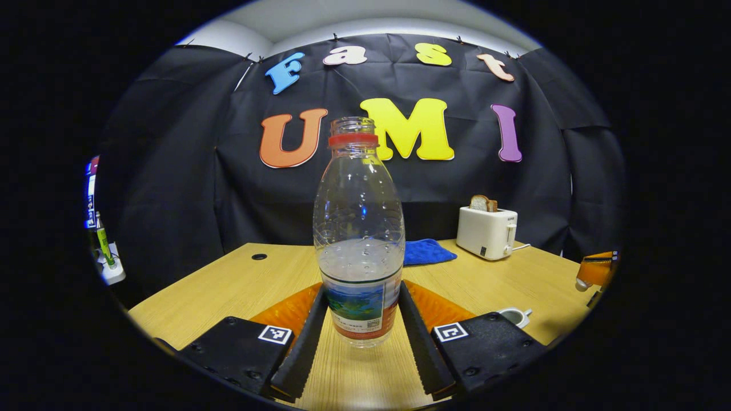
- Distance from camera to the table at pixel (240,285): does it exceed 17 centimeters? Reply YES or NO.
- YES
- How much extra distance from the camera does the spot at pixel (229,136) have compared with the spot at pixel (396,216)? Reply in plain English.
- Roughly 50.5 centimeters farther from the camera.
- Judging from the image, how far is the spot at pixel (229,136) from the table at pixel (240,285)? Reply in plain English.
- Approximately 74.4 centimeters.
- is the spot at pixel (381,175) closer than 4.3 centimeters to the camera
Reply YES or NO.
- NO
